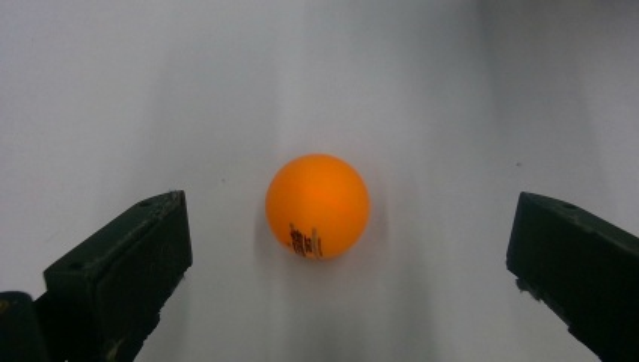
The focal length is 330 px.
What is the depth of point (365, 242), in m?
0.145
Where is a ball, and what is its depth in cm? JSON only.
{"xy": [317, 205], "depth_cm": 11.3}
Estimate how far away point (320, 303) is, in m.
0.139
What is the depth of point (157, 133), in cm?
17.3
